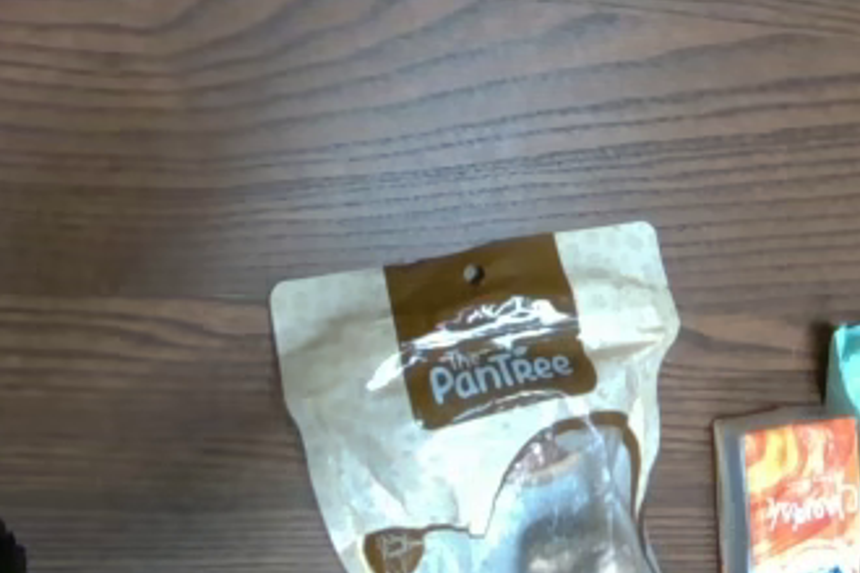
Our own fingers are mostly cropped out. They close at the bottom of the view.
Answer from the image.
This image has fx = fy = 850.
By how much should the gripper move forward to bring its tips level with the snack packet at (467, 358)?
Answer: 19.2 cm
Compute the lateral displacement of the snack packet at (467, 358) from the center of the fingertips.
Answer: 0.5 cm to the right
